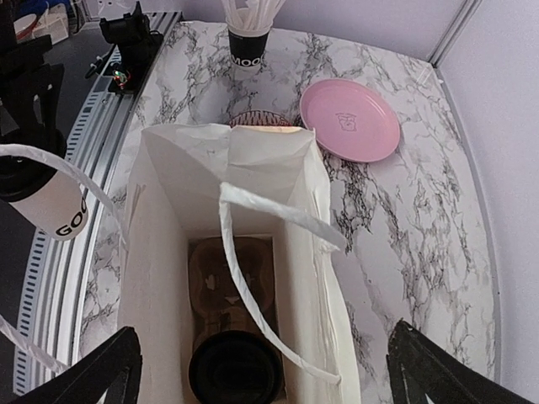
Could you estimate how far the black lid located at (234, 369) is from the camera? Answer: Around 23.2 centimetres.
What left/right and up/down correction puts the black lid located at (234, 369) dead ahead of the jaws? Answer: Left: 2.6 centimetres, down: 15.2 centimetres.
